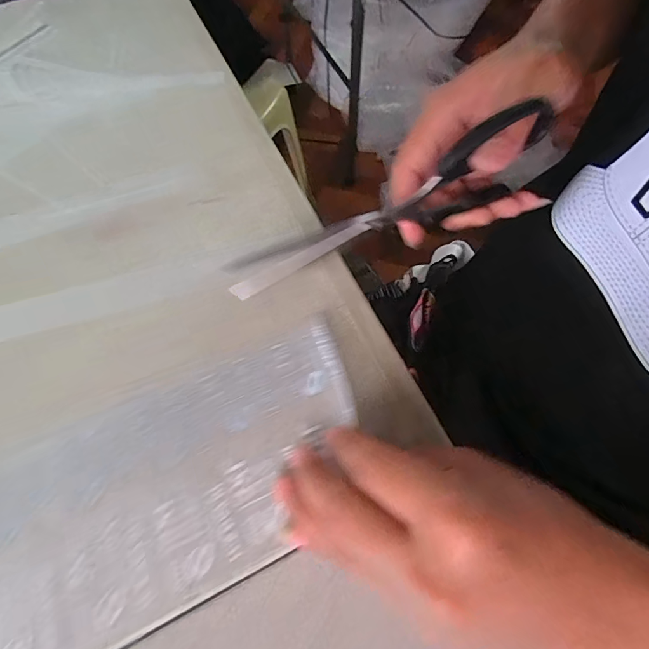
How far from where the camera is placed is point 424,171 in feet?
0.772

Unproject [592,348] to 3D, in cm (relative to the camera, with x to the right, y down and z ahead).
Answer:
(23.0, 1.9, 36.0)

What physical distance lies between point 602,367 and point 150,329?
14.07 inches

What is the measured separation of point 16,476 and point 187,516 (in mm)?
103

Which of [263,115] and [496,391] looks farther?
[263,115]

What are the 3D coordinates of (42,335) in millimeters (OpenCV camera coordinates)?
(-191, 6, 284)

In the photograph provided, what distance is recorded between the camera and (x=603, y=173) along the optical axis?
22.4cm

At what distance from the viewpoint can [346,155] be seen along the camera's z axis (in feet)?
4.074

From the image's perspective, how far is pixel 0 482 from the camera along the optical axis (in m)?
0.247

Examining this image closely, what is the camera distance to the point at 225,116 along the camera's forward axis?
1.137 ft

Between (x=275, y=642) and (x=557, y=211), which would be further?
(x=557, y=211)

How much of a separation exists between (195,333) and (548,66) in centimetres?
25.2

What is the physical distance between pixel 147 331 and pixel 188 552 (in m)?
0.133

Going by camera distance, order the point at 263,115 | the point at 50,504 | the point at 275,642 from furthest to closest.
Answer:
the point at 263,115 → the point at 50,504 → the point at 275,642

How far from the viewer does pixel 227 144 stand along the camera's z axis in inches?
13.31

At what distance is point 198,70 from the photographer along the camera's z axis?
0.377 m

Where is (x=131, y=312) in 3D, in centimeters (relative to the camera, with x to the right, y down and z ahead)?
(-13.4, -1.0, 28.8)

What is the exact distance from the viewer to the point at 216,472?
244 millimetres

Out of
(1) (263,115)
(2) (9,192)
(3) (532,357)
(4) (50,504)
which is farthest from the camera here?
(1) (263,115)

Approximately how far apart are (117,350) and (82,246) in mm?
92

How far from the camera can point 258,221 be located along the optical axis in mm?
303

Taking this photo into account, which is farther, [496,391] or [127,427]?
[496,391]

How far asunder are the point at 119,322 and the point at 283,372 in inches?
4.75
